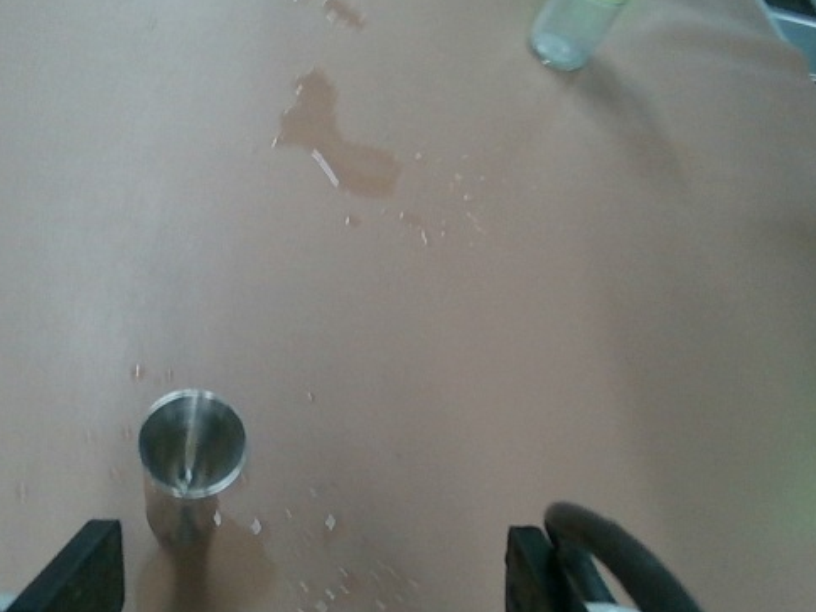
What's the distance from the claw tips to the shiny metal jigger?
approximately 15.0 cm

